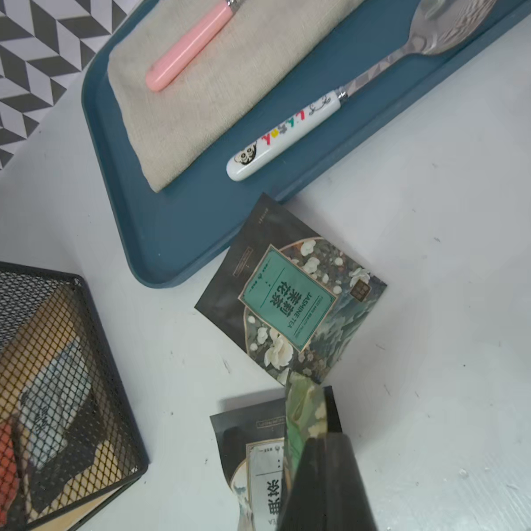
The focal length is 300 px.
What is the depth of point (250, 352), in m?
0.181
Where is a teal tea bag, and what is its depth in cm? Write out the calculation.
Location: (289, 305)
Edge pixels: (227, 254), (347, 344)
Apparent size = sqrt((347 - 227)**2 + (344 - 254)**2) = 150 px
Physical size ~ 9.2 cm
Depth = focal length * physical size / apparent size = 300 * 9.2 / 150 = 18.4 cm
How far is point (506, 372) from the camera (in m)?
0.144
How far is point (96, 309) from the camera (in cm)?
25.8
